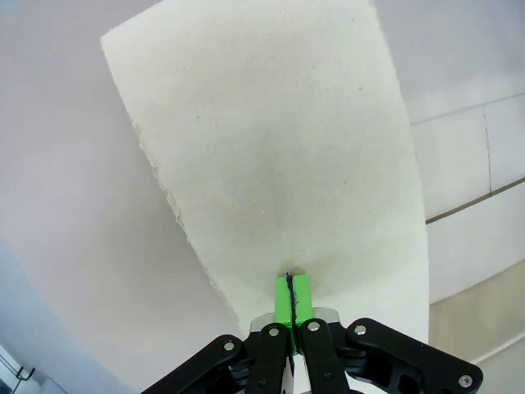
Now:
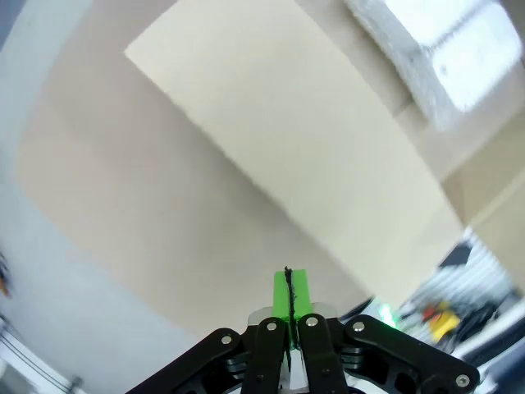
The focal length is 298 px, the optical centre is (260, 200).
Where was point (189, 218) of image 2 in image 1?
[113, 242]
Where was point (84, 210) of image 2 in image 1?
[3, 174]
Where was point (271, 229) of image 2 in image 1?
[205, 292]
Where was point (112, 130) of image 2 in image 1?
[58, 96]
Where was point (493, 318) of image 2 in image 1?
out of view
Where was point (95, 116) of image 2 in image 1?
[45, 69]
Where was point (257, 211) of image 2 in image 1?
[198, 269]
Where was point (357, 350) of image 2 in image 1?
on the gripper
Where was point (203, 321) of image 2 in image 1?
[100, 339]
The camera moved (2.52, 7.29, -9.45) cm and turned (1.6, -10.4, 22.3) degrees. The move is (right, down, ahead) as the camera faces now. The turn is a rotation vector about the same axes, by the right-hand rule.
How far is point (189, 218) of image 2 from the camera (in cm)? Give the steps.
Same point in image 1: (113, 242)
Lens distortion: too large to triangulate
Estimated depth ≈ 40.0 cm
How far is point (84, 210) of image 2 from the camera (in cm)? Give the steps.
Same point in image 1: (3, 174)
Lens distortion: too large to triangulate
Estimated depth ≈ 40.9 cm
